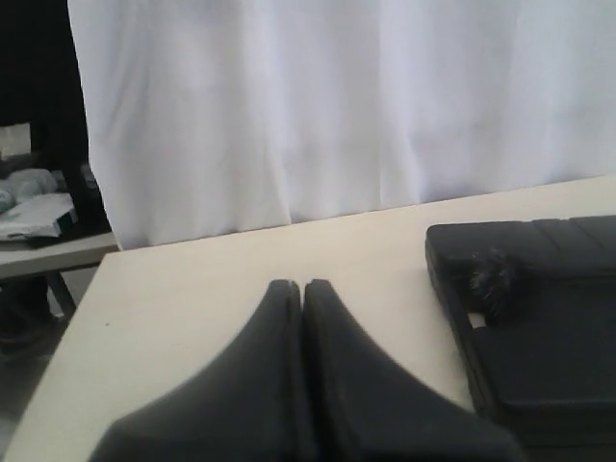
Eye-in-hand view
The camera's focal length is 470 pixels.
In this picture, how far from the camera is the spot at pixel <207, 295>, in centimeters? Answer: 56.6 cm.
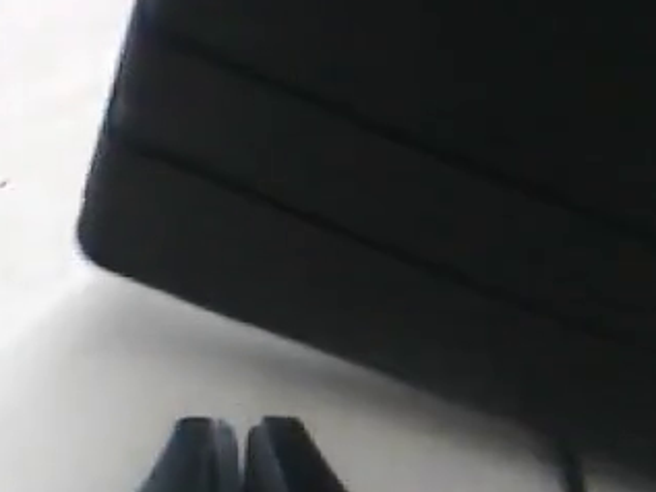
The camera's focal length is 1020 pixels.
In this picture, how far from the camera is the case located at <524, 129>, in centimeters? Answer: 22.1 cm.
